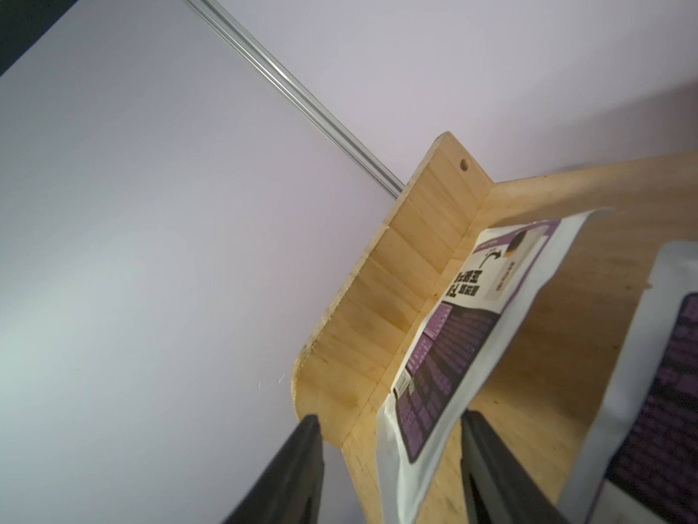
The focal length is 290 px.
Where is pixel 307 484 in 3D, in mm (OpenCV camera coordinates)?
(-10, 54, 77)

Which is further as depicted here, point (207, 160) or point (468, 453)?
point (207, 160)

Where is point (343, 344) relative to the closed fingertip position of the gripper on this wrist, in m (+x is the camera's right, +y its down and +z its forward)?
(-0.011, -0.002, 0.094)

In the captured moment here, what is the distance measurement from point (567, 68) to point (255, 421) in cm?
69.3

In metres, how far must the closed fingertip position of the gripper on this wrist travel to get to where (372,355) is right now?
0.100

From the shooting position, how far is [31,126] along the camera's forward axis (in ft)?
1.508

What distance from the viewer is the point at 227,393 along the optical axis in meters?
0.578

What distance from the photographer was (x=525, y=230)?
14.1cm

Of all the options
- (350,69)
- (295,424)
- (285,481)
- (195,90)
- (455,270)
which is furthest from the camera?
(295,424)

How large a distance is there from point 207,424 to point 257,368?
122 mm

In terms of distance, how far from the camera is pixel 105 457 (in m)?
0.524

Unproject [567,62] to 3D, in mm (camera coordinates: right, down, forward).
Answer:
(200, -170, 251)

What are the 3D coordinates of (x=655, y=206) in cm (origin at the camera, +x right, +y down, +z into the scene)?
(11.4, -1.9, 10.0)

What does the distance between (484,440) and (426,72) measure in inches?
15.92

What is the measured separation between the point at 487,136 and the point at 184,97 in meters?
0.494

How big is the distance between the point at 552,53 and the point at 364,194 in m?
0.438

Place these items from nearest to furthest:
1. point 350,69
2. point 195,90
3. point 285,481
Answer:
point 285,481
point 350,69
point 195,90

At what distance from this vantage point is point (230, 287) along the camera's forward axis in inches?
22.49

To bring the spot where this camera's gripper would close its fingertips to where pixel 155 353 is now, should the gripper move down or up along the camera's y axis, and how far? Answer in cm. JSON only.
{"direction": "down", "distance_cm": 9.5}

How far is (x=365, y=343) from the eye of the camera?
192 millimetres

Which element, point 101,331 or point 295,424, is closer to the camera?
point 101,331

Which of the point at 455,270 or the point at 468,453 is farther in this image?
the point at 455,270

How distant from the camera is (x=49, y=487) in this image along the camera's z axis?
503 mm

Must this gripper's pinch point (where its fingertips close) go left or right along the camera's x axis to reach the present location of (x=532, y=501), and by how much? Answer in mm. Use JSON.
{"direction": "right", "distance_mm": 28}

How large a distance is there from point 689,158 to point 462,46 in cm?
27.8

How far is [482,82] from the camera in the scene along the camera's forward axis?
326 millimetres

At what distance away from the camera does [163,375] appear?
1.773 feet
